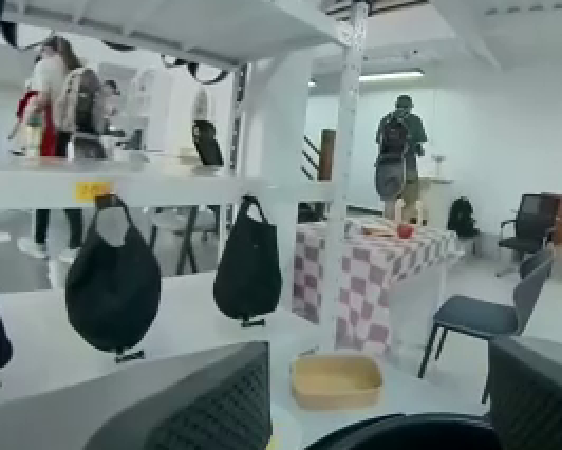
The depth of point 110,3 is 0.701 metres.
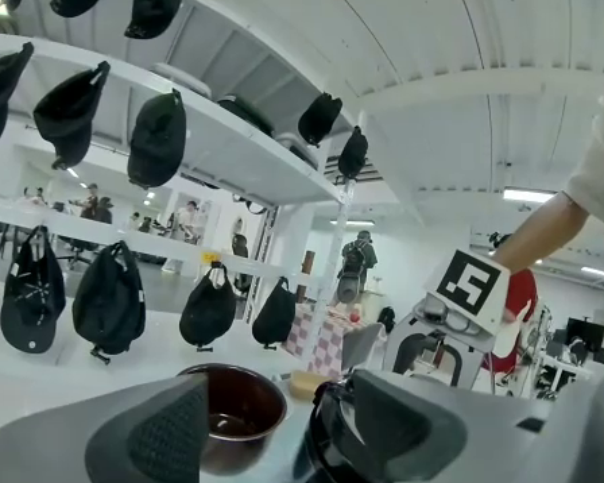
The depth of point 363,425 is 0.064 metres.
